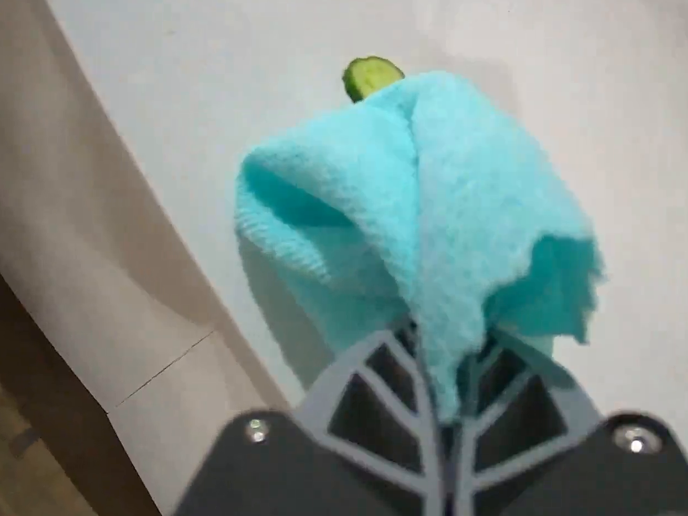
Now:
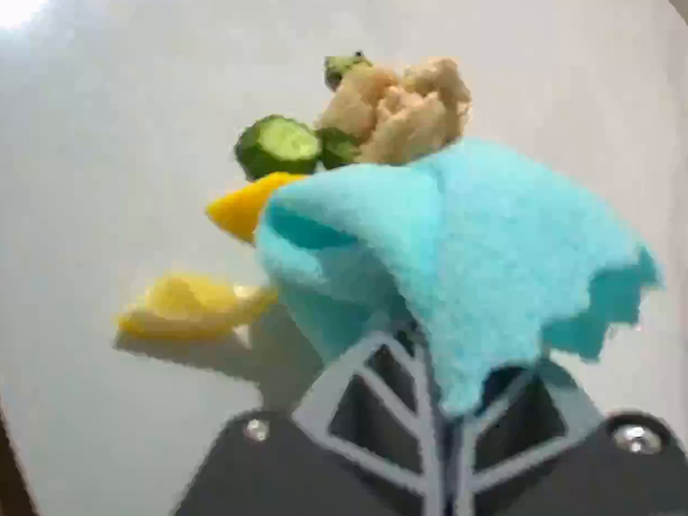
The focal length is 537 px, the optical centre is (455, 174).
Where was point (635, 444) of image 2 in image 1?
on the gripper
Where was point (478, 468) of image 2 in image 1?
on the gripper
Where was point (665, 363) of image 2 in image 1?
out of view
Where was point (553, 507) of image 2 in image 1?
on the gripper
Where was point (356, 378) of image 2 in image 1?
on the gripper
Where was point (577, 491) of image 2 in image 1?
on the gripper
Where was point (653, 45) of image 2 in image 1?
out of view
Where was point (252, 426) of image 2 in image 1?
on the gripper
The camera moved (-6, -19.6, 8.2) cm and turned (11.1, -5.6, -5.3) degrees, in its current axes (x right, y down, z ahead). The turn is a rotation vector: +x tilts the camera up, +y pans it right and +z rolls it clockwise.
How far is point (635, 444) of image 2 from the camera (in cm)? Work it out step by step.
Same point in image 1: it moves with the camera, so can't triangulate
Depth: about 7.0 cm
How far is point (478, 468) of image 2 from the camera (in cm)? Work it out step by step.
Same point in image 1: it moves with the camera, so can't triangulate
Depth: about 7.0 cm
